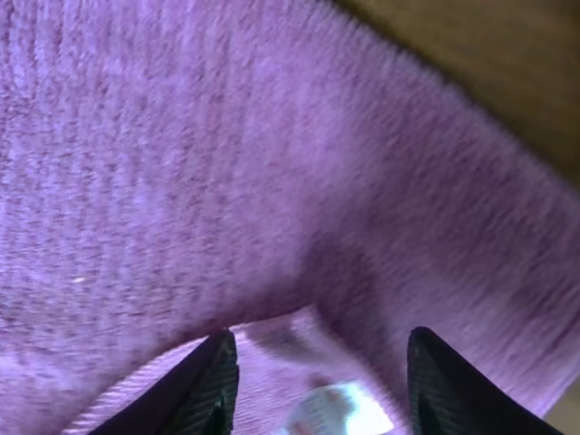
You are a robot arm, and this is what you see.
the spot at pixel (405, 64) range from camera: 113 mm
the spot at pixel (183, 35) camera distance: 119 mm
the spot at pixel (262, 73) distance to camera: 117 mm
direct distance the spot at pixel (183, 35)–the spot at pixel (218, 42): 11 mm
